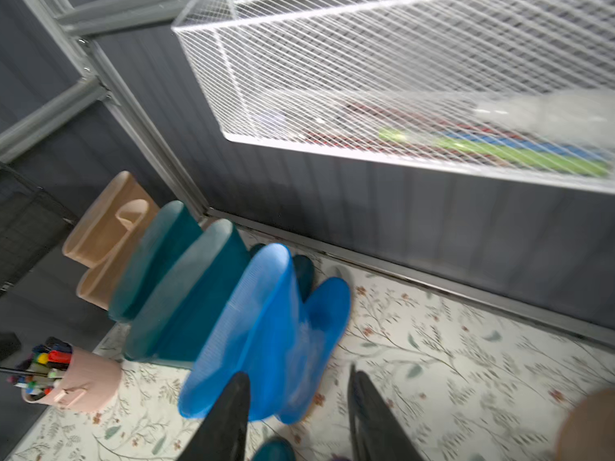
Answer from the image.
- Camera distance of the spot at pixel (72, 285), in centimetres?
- 58.1 centimetres.
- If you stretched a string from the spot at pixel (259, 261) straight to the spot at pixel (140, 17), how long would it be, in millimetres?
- 372 millimetres.
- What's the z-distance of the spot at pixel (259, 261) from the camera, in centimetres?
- 29.7 centimetres.
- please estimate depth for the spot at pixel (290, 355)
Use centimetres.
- 30.1 centimetres.
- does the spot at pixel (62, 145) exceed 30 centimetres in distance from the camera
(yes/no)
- Yes.
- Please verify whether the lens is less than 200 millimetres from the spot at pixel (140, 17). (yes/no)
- No.
